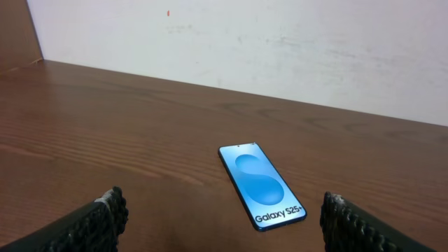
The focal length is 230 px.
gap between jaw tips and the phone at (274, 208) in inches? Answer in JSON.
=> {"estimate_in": 8.5}
